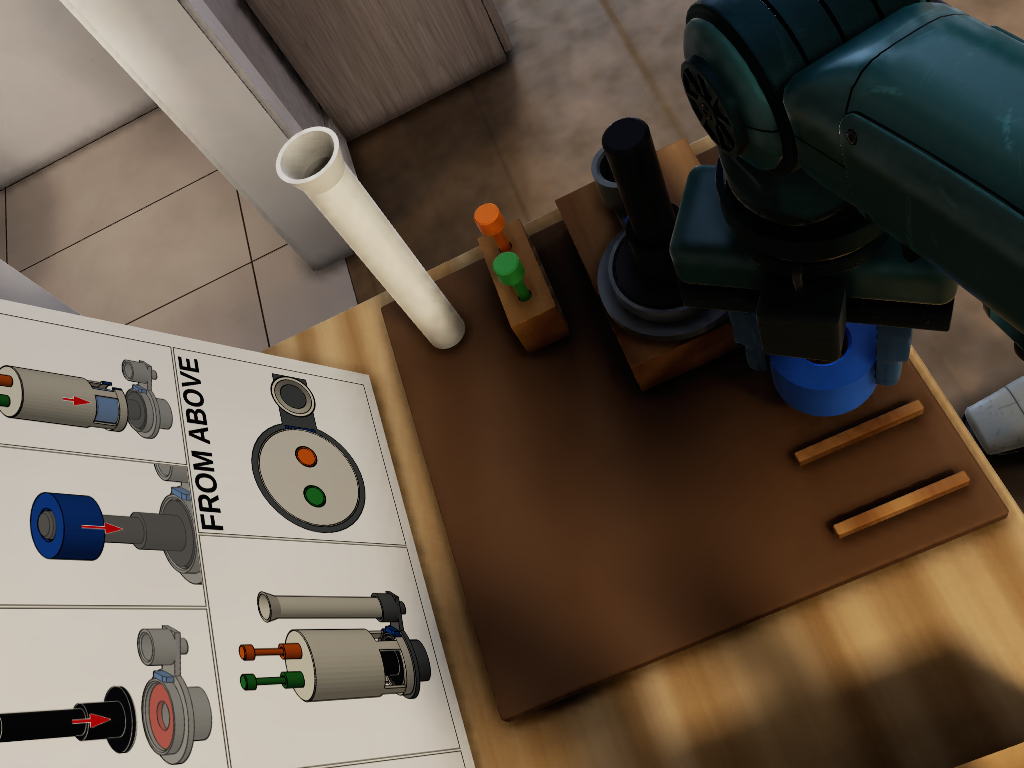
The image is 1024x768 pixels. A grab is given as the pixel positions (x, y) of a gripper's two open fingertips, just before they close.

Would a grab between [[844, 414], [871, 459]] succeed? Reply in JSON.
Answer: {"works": true}

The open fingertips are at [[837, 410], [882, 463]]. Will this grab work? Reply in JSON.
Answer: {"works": true}

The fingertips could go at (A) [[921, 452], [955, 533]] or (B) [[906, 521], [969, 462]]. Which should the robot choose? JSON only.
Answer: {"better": "A", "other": "slips"}

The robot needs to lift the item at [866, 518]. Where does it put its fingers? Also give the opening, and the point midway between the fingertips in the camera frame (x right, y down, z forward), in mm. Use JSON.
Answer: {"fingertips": [[886, 482], [915, 532]], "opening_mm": 29, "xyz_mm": [198, 63, 478]}

